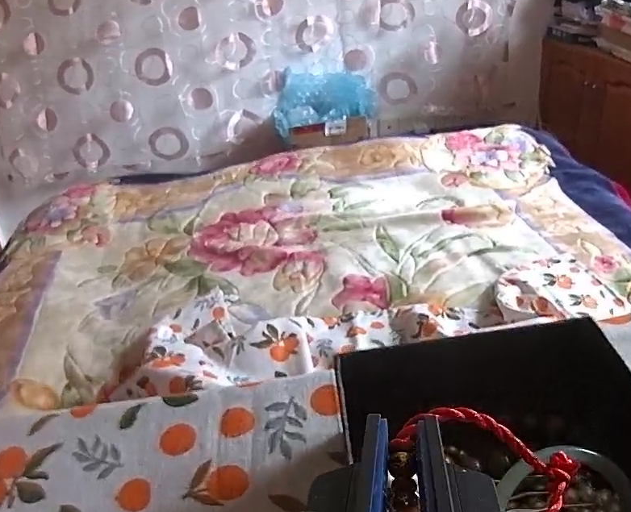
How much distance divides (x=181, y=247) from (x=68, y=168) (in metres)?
1.200

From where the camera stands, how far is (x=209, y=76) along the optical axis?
181.2 cm

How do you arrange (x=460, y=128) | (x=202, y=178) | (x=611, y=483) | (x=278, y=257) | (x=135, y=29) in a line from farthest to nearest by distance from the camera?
(x=460, y=128) > (x=135, y=29) > (x=202, y=178) > (x=278, y=257) > (x=611, y=483)

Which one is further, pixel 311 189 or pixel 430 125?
pixel 430 125

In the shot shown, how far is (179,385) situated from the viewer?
0.569m

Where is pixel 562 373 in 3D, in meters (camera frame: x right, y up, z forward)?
(0.119, -0.057, 0.216)

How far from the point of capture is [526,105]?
6.579ft

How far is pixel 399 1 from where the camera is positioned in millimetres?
1753

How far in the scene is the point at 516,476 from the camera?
0.165m

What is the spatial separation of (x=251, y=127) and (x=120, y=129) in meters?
0.536

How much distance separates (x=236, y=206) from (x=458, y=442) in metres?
0.993

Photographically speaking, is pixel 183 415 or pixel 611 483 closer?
pixel 611 483

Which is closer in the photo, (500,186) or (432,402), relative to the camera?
(432,402)

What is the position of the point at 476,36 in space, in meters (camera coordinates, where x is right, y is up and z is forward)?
(0.617, 0.915, 1.816)

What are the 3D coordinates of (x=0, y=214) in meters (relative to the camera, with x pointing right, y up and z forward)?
(-1.425, 0.218, 1.900)

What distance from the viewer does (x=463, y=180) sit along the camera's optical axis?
1142 mm

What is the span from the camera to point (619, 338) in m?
0.267

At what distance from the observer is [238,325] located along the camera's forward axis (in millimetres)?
716

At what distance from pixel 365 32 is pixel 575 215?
123.0 cm

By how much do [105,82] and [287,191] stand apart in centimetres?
109.1

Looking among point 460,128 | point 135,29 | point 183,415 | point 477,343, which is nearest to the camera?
point 477,343

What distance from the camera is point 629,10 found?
4.271 ft

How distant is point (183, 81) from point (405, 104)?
2.927 feet
